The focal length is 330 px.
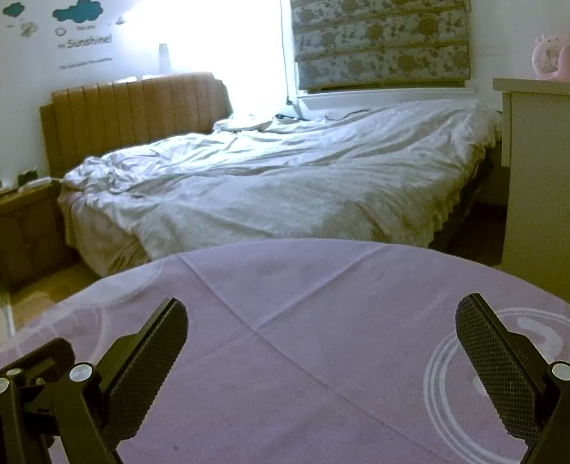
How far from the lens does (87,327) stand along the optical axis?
277 millimetres

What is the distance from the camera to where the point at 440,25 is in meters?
1.435

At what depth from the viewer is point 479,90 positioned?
1.432 meters

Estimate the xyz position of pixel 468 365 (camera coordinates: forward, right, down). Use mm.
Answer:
(192, 123, 94)

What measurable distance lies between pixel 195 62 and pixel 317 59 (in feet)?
3.602

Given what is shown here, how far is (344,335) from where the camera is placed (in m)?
0.249

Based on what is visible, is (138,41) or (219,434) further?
(138,41)

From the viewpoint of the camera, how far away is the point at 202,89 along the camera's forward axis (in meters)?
2.504

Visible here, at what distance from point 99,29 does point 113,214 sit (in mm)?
1781

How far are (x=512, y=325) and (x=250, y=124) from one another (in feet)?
7.810

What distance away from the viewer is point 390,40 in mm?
1669

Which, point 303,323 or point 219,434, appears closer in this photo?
point 219,434

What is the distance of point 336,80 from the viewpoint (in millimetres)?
2013

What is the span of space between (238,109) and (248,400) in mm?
2836

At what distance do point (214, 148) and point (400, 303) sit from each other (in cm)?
198.0

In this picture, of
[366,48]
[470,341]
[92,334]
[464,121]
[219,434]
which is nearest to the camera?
[470,341]

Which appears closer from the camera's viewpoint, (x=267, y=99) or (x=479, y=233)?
(x=479, y=233)

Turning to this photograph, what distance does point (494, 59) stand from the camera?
1305mm

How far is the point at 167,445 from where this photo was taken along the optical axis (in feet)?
0.554

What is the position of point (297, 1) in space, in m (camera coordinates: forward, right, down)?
(1.951, 0.052, -1.607)

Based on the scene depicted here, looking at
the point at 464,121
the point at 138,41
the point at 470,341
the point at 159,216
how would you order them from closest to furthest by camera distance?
the point at 470,341
the point at 159,216
the point at 464,121
the point at 138,41

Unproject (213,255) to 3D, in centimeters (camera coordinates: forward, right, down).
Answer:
(39.3, -8.5, 2.8)

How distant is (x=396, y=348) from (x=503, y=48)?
176.7 cm
